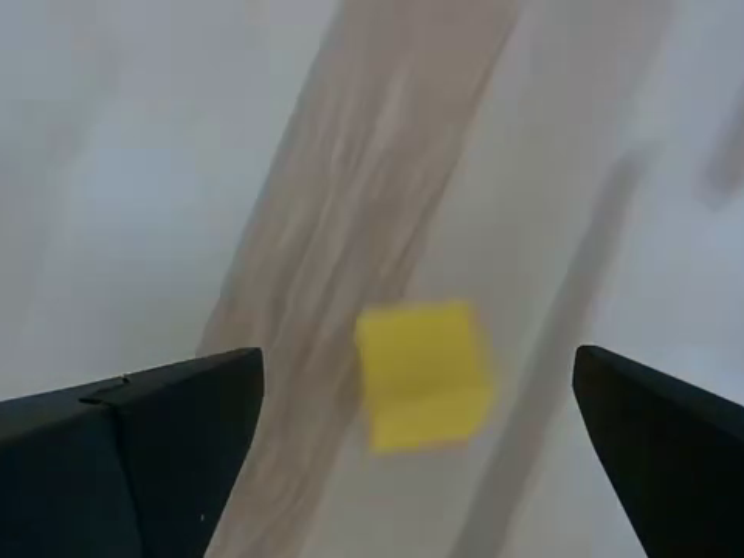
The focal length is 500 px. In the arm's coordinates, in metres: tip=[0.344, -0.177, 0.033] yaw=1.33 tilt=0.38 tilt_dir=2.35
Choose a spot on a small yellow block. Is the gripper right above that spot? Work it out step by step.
Small yellow block: pixel (425, 365)
Where the gripper would land: (387, 348)
Offset right in the image: about 0.010 m
Offset up in the image: about -0.005 m
Image right, in the arm's axes = (cos(yaw), sin(yaw)) = (cos(1.33), sin(1.33)) = (0.238, 0.971)
Image up, in the arm's axes = (-sin(yaw), cos(yaw)) = (-0.971, 0.238)
Move = offset right * image right + offset up * image up = 0.010 * (0.238, 0.971) + (-0.005) * (-0.971, 0.238) = (0.007, 0.009) m
Goal = tip + move = (0.344, -0.177) + (0.007, 0.009) = (0.351, -0.168) m
Distance to move = sqrt(0.007^2 + 0.009^2) = 0.011 m
Lined up (within 0.02 m)? 0.011 < 0.02, so yes
